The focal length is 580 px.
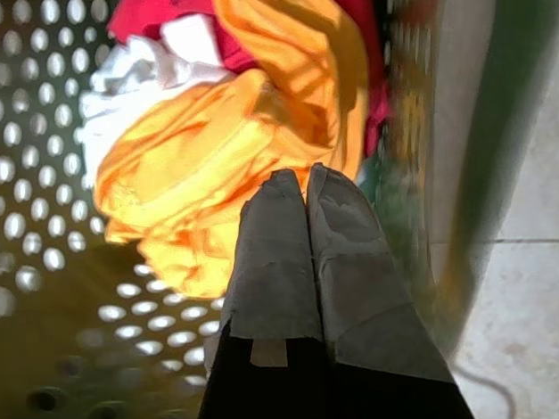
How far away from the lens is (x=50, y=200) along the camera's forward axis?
1.324ft

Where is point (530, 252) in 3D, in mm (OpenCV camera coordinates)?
(221, 37, 515)

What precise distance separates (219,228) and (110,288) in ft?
0.331

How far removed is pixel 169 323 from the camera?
0.406 m

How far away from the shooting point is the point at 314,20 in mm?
353

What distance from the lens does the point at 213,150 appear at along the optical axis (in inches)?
13.55

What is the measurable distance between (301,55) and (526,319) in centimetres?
34.2

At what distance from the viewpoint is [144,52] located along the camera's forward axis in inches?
15.07

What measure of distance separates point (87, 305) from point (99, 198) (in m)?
0.076

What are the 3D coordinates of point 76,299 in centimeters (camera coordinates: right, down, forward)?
(-14.1, 6.2, 39.6)

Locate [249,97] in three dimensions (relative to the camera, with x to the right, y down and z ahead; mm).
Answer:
(-17, -65, 331)

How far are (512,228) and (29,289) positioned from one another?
0.395 m

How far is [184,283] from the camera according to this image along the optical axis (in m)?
0.433

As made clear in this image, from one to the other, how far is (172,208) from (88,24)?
0.174 m

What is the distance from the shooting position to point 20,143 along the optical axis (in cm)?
37.6

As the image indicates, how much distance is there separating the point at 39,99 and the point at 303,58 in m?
0.187

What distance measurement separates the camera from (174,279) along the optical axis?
43.3 cm

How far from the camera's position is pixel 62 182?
0.416 metres
